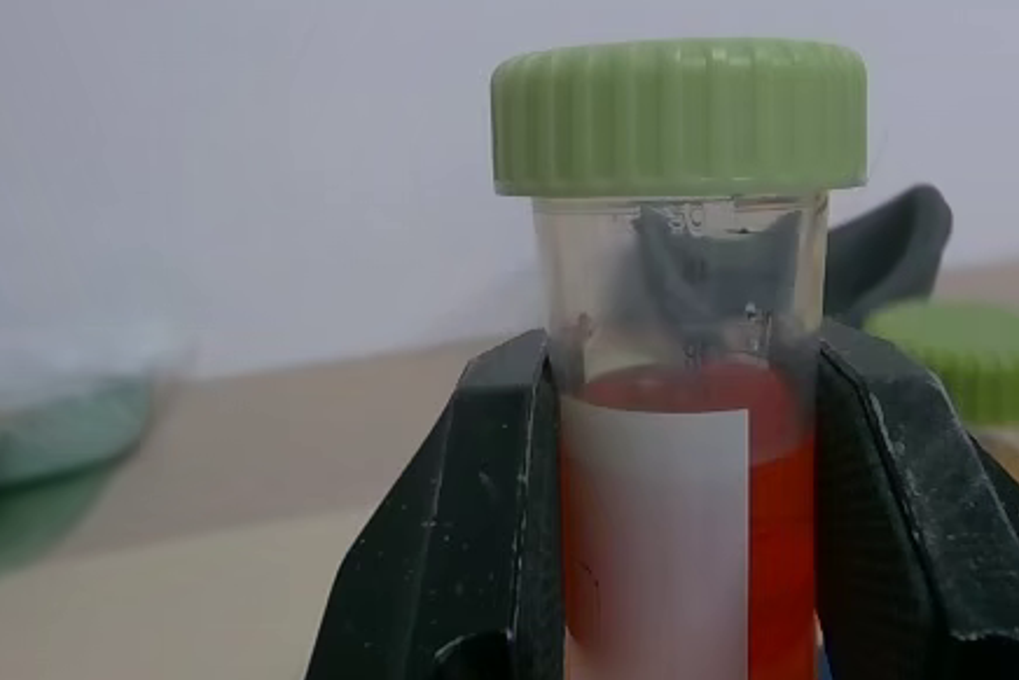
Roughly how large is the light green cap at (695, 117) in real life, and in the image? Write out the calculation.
Actual size ≈ 3.1 cm
Endpoints: (494, 121), (865, 115)
Apparent size = √((865 − 494)² + (121 − 115)²) = 371 px
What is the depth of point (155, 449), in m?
0.46
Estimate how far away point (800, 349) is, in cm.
7.9
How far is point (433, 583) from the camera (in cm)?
6.1
